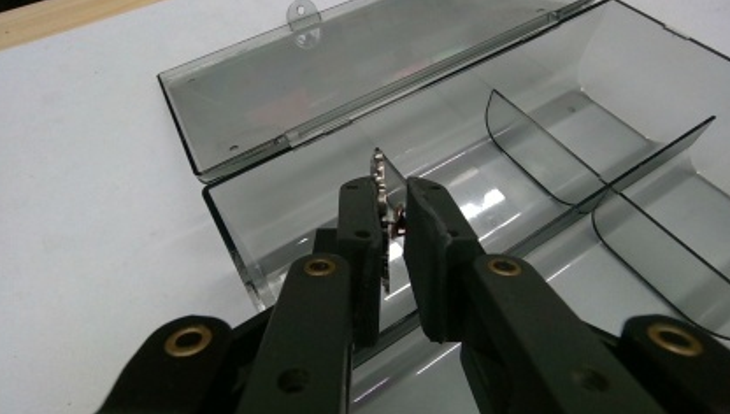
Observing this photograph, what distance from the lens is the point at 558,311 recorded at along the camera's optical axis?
6.1cm

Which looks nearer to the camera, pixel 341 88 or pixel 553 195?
pixel 553 195

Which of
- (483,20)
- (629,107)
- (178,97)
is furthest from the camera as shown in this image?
(483,20)

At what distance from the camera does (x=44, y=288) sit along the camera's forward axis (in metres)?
0.148

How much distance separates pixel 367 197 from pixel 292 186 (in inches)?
3.02

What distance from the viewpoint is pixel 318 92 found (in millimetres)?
200

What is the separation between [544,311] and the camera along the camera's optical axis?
0.200 ft

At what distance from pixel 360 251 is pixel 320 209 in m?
0.083

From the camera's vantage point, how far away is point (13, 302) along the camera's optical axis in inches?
5.75

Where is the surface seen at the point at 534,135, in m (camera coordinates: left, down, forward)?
(-0.068, -0.028, 0.152)

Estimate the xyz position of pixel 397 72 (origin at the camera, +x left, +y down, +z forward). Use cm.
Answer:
(-1.7, -7.2, 20.4)

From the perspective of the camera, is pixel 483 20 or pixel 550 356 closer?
pixel 550 356

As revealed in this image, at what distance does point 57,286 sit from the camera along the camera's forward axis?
0.487ft

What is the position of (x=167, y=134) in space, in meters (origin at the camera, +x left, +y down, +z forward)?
(0.099, -0.037, 0.190)

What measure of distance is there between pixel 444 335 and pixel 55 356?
140 mm

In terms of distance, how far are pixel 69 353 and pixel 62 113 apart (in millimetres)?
135

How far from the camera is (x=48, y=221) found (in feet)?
0.541

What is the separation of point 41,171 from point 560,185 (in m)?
0.236

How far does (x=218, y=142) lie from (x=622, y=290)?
0.587ft

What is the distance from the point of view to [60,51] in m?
0.231

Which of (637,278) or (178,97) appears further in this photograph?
(178,97)

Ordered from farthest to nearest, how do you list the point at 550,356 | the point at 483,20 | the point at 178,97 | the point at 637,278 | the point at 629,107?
the point at 483,20
the point at 178,97
the point at 629,107
the point at 637,278
the point at 550,356

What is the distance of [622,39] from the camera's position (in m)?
0.164
